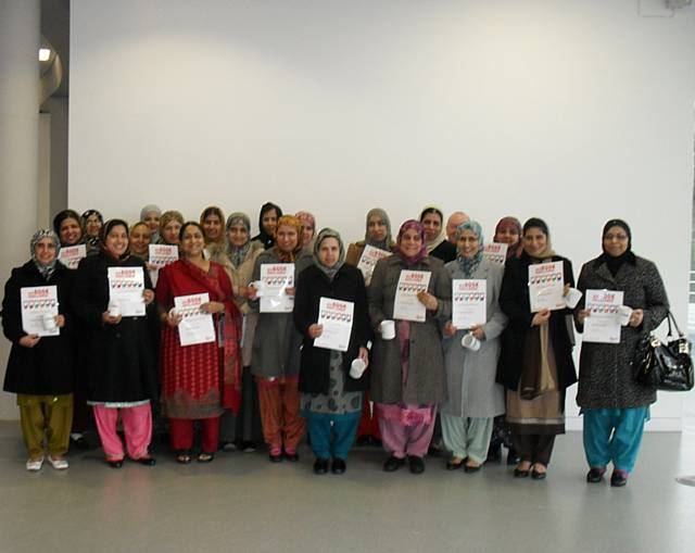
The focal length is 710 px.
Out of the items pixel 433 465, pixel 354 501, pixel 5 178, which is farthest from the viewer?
pixel 5 178

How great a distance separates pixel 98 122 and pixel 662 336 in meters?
5.44

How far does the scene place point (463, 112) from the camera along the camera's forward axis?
20.9 feet

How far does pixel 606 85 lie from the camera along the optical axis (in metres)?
6.39

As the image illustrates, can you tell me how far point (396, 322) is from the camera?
15.5ft

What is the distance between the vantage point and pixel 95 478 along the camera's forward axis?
457cm

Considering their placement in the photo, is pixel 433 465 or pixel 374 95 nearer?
pixel 433 465

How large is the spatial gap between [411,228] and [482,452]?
63.8 inches

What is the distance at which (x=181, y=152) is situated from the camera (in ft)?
20.5

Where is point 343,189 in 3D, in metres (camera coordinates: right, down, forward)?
(-0.03, -0.77, 6.30)

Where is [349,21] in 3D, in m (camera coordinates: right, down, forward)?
(0.01, -2.27, 6.30)

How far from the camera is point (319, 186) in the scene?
20.7 feet

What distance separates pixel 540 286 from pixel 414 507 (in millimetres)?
1598

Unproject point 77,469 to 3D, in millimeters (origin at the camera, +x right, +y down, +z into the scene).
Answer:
(-1819, 1303, 4766)

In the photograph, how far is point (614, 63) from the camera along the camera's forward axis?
20.9ft

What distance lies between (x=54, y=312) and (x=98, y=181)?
6.18 feet

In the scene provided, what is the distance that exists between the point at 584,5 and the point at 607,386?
12.0ft

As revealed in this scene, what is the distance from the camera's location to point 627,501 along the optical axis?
14.3ft

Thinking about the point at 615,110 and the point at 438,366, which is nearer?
the point at 438,366

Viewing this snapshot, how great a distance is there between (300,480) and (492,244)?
2.26 meters

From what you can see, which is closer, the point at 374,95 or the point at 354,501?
the point at 354,501

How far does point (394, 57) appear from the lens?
20.7 ft

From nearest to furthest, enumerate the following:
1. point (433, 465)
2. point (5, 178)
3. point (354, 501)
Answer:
point (354, 501), point (433, 465), point (5, 178)
